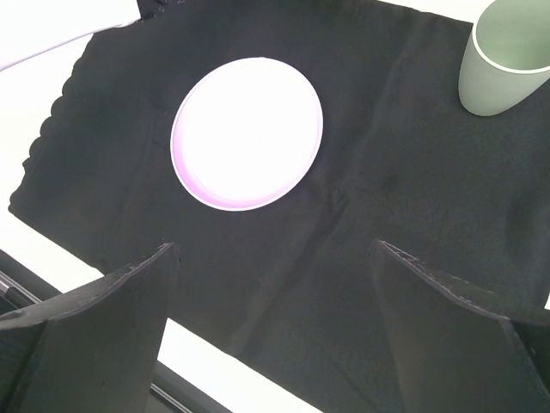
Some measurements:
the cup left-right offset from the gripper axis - right: 24 centimeters
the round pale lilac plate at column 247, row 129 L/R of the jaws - left
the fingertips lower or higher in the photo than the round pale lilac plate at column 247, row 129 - lower
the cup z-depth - 34 centimeters
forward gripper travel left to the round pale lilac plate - 27 centimeters
